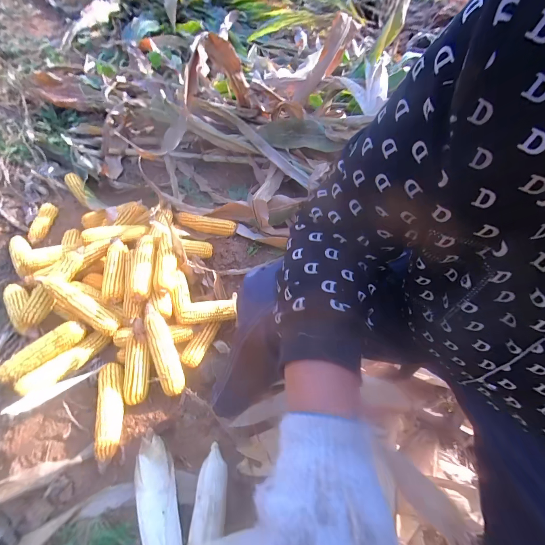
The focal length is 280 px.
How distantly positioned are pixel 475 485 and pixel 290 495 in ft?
1.883

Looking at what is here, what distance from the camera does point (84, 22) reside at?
1844mm

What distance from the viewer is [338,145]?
95.6cm

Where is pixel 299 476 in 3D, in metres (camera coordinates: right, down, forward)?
(0.017, 0.125, 0.169)

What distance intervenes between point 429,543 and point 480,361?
1.749 feet

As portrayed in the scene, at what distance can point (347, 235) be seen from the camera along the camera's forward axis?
0.259 meters

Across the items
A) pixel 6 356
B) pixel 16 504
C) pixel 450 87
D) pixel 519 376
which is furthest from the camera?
pixel 6 356

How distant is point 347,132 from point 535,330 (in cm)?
90.3

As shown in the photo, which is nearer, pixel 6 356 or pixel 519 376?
pixel 519 376

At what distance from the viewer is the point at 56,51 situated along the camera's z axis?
162.5cm

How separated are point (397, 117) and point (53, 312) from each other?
2.930 ft

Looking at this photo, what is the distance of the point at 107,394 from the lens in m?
0.655

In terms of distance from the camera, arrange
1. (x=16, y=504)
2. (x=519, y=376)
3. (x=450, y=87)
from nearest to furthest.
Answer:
1. (x=450, y=87)
2. (x=519, y=376)
3. (x=16, y=504)

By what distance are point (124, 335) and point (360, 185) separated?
0.705m

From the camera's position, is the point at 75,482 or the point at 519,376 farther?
the point at 75,482

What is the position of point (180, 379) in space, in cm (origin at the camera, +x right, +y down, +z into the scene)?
(-22.2, 26.0, 68.2)

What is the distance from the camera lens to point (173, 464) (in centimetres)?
59.6

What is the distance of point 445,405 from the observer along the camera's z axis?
0.643m

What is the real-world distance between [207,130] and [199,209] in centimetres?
31.5

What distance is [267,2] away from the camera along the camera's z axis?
1.853 m

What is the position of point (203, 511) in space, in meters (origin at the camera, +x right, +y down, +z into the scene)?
(-0.130, 0.456, 0.530)

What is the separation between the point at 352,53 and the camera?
5.903 ft

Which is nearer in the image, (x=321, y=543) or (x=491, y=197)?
(x=321, y=543)
